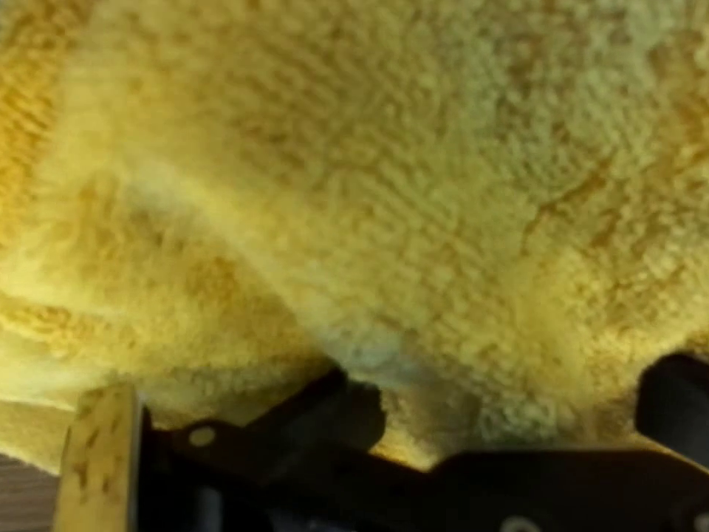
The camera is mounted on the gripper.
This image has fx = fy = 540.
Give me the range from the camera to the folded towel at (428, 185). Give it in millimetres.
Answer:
95
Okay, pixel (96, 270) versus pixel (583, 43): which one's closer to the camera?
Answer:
pixel (583, 43)
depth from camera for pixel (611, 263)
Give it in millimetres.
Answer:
104
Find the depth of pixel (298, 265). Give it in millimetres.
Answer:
102
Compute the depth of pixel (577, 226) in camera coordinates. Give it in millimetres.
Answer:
102
